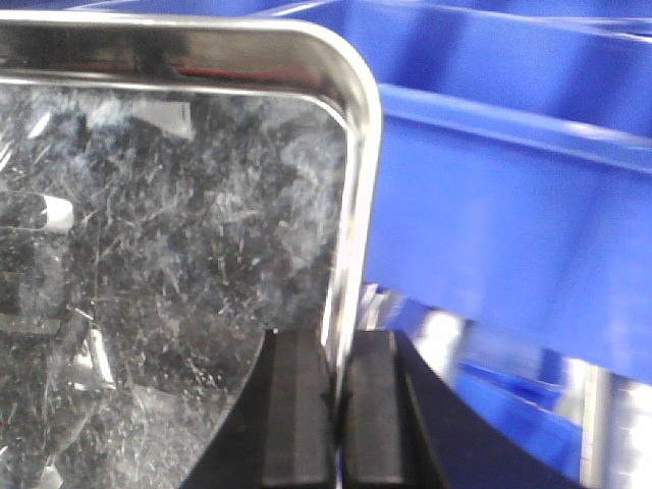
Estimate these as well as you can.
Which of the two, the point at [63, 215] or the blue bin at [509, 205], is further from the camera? the blue bin at [509, 205]
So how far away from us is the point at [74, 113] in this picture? 146 millimeters
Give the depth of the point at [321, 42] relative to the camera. 133 millimeters
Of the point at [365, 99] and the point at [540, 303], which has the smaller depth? the point at [365, 99]
